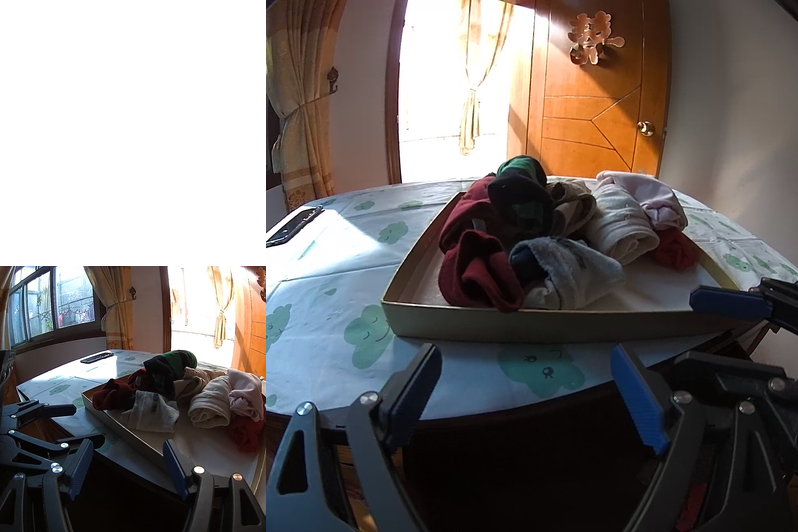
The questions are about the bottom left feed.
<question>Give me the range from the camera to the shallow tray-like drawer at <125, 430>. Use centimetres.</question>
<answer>16.8 centimetres</answer>
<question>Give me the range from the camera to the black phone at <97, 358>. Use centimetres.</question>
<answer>60.2 centimetres</answer>
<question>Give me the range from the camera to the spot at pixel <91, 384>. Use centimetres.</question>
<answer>35.5 centimetres</answer>
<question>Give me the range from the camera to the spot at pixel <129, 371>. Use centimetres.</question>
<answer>42.9 centimetres</answer>
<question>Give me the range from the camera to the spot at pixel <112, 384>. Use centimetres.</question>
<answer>21.7 centimetres</answer>
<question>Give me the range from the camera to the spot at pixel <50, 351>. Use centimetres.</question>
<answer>126.6 centimetres</answer>
